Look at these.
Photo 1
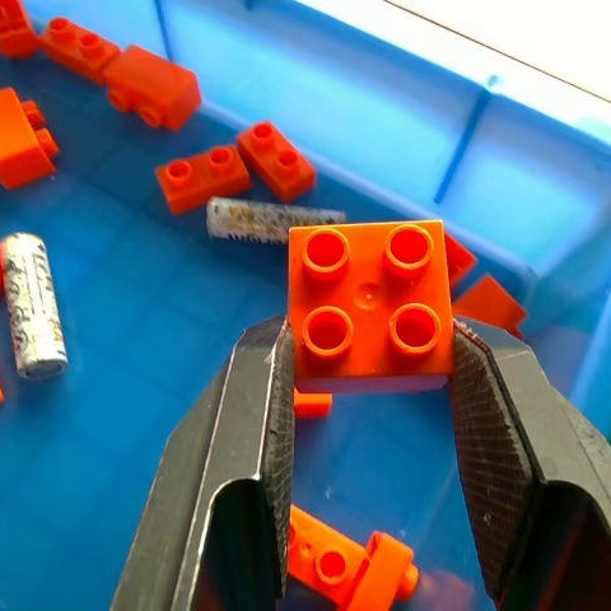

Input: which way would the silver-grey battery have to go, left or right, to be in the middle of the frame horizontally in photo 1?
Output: Right.
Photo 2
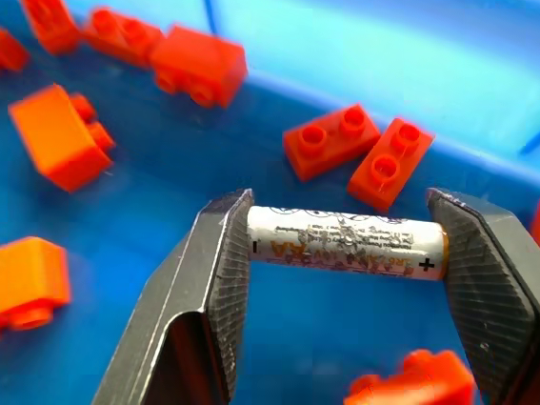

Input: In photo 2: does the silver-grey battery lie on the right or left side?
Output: Right.
